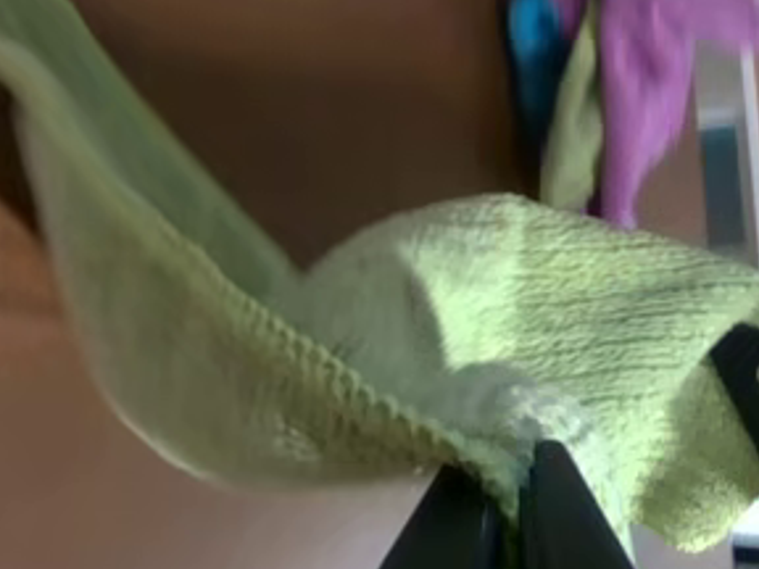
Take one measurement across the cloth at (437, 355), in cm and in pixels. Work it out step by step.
True span ≈ 24.6 cm
Edges: (26, 164), (750, 501)
Apparent span = √((750 − 26)² + (501 − 164)²) = 799 px
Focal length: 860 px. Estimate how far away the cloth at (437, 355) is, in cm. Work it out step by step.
Distance from the camera = focal length × true span ÷ apparent span = 860 × 24.6 ÷ 799 = 26.5 cm
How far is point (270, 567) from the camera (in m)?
0.329
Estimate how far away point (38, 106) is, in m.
0.244
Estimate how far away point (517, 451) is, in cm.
9.0
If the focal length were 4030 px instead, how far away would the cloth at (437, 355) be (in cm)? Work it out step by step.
Distance from the camera = focal length × true span ÷ apparent span = 4030 × 24.6 ÷ 799 = 124.1 cm
